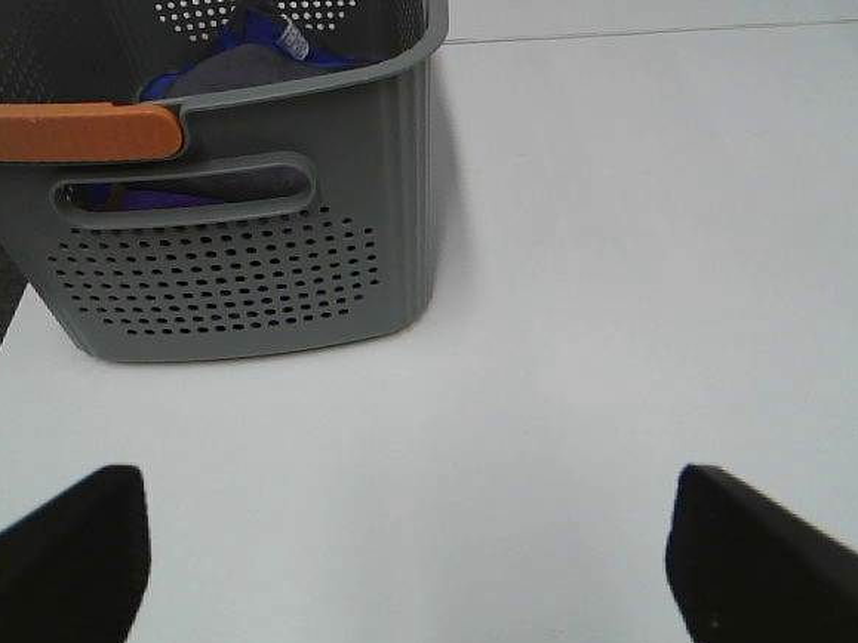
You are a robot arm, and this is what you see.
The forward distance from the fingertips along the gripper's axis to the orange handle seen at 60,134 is 0.202 metres.
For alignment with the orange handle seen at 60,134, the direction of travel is left.
